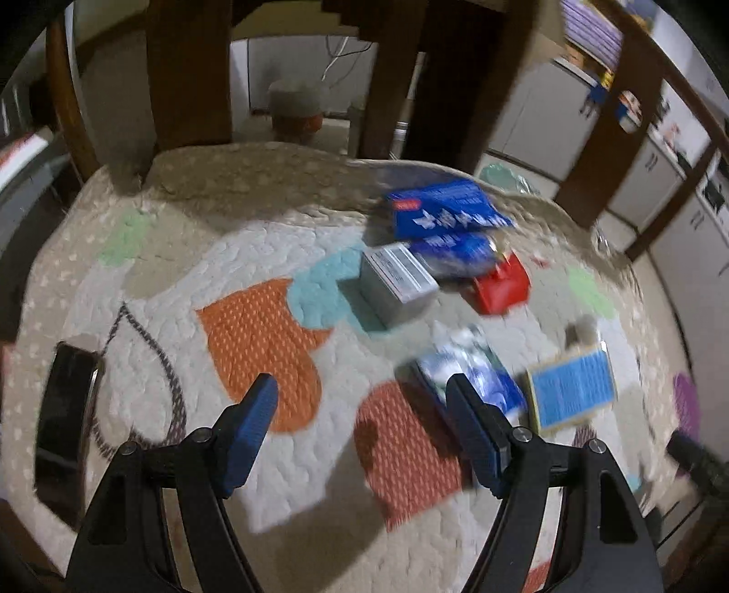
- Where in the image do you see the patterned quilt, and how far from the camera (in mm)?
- (255, 256), 229 mm
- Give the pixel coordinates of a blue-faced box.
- (572, 388)
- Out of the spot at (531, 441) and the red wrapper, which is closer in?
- the spot at (531, 441)
